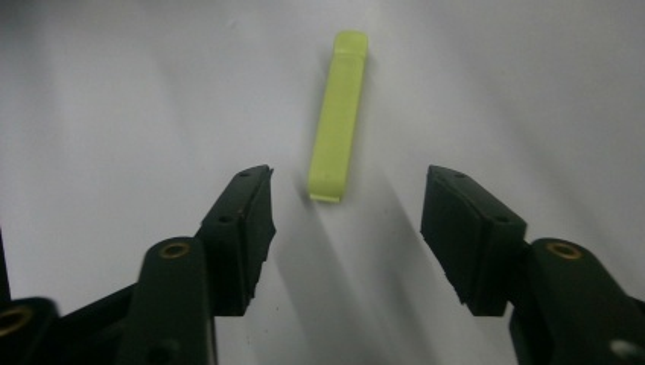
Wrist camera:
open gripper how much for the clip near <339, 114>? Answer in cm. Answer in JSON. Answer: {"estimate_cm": 1.4}
